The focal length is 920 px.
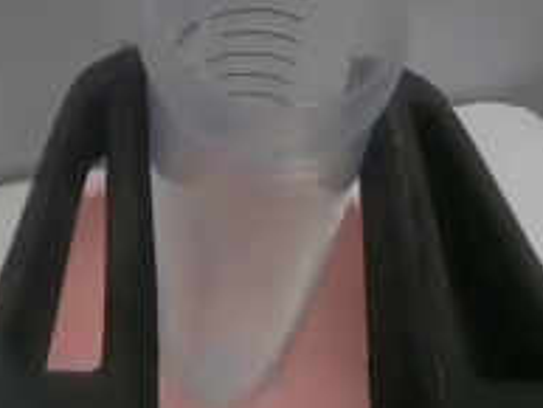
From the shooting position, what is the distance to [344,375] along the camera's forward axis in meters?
0.337

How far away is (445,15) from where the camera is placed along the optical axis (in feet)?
1.257

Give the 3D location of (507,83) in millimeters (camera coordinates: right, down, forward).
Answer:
(107, -56, 429)

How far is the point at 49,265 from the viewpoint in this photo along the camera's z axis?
0.091 m

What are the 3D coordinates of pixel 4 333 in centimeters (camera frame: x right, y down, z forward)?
(-2.5, 1.2, 8.3)

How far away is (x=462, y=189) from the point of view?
101 millimetres

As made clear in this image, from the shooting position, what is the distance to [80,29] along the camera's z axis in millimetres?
347

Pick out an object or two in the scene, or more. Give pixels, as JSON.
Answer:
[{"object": "empty test tube", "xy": [263, 147]}]

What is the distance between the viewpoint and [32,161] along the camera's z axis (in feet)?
1.332

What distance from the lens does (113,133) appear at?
110 millimetres

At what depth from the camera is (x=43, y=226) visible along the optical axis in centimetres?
9.5
